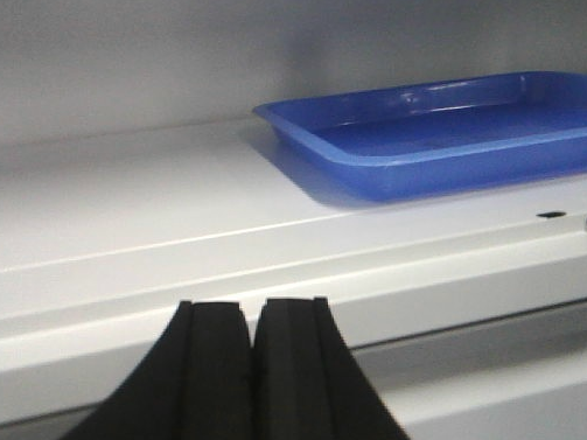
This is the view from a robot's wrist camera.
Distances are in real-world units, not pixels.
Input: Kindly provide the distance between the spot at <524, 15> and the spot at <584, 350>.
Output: Roughly 56.4 cm
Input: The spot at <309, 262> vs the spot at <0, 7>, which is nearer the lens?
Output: The spot at <309, 262>
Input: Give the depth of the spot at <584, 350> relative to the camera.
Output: Roughly 31.3 cm
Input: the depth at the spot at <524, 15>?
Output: Roughly 74.9 cm
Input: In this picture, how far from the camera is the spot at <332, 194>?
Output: Roughly 38.0 cm
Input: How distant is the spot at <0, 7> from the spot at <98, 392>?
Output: Roughly 48.9 cm
